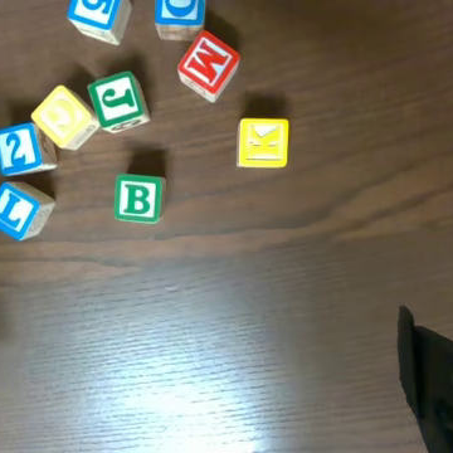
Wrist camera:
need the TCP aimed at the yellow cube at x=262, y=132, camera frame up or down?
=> up
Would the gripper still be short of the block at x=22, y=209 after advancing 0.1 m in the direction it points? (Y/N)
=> Y
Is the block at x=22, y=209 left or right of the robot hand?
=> left
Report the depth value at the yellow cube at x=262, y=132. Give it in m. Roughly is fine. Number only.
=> 0.26
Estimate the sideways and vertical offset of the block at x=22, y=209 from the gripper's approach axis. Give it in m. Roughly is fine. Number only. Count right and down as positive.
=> [-0.11, 0.03]
